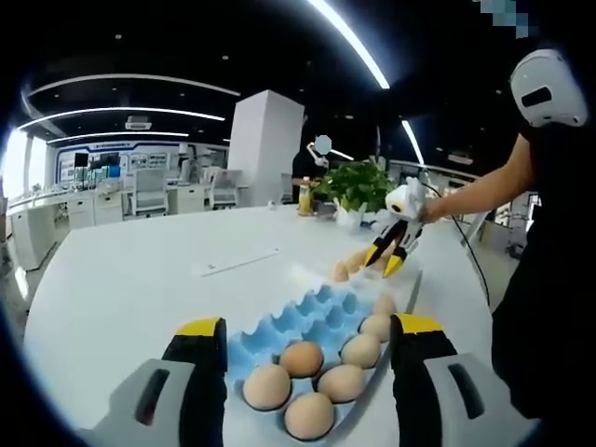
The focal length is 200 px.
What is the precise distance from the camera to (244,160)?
3.15 metres

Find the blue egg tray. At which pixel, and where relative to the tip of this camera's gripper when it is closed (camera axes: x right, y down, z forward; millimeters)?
(312, 312), offset (14, 74, 142)

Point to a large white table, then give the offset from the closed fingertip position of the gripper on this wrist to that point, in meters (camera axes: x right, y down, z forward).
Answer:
(140, 279), offset (-0.330, 0.059, 0.161)

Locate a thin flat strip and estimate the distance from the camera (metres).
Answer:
[237, 264], 0.441 metres

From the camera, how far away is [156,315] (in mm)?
216

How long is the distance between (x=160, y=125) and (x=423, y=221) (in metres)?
6.08

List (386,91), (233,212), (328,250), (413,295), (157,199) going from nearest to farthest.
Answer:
1. (413,295)
2. (328,250)
3. (233,212)
4. (157,199)
5. (386,91)

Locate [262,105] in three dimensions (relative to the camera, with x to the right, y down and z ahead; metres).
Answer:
(-0.708, -2.002, 2.802)

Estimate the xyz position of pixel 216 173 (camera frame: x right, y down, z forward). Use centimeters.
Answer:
(-131.5, -78.0, 267.4)

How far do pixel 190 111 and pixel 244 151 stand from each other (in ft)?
8.43

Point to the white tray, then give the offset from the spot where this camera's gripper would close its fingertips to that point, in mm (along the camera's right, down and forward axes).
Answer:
(366, 274), offset (132, 51, 269)

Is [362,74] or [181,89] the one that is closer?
[362,74]

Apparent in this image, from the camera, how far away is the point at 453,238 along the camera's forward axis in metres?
0.94

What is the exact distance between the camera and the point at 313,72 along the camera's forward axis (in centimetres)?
275.4

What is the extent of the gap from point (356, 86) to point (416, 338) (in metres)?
4.09

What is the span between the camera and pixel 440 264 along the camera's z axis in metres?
0.53

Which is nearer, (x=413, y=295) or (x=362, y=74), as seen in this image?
(x=413, y=295)

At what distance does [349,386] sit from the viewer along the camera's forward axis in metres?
0.12

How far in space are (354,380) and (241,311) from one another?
0.676ft

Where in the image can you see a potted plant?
(358,186)

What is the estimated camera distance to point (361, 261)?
43.5cm

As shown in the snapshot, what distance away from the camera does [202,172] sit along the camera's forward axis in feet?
10.19
